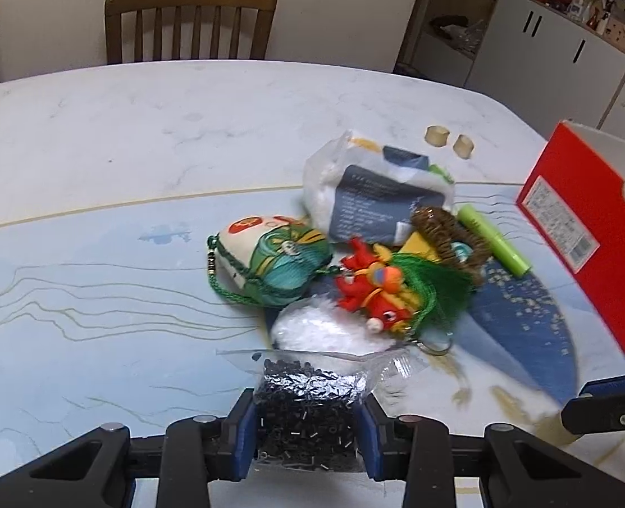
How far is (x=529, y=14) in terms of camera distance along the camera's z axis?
196.1cm

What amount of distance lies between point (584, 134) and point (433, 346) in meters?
0.31

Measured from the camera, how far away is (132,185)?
1.023 feet

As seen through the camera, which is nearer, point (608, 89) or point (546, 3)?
point (608, 89)

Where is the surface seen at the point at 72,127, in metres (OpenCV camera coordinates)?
(-0.238, -0.132, 0.359)

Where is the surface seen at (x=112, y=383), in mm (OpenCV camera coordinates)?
(-106, 66, 196)

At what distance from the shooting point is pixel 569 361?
0.903ft

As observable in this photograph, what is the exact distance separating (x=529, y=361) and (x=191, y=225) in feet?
0.86

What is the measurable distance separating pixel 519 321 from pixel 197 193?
0.27 metres

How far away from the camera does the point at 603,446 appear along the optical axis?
0.23m

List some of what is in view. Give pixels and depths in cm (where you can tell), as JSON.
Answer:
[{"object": "clear packet", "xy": [309, 416]}, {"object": "embroidered pouch", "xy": [275, 262], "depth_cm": 21.7}, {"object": "red box", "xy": [615, 228], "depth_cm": 30.3}]

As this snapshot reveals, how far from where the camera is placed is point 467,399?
0.767 ft

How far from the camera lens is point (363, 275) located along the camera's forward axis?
228 mm

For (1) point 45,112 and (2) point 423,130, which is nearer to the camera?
(1) point 45,112

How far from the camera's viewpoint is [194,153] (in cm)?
35.7

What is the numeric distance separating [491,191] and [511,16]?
240.7 centimetres

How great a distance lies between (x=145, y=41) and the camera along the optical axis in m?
0.97

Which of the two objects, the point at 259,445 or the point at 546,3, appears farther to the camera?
the point at 546,3
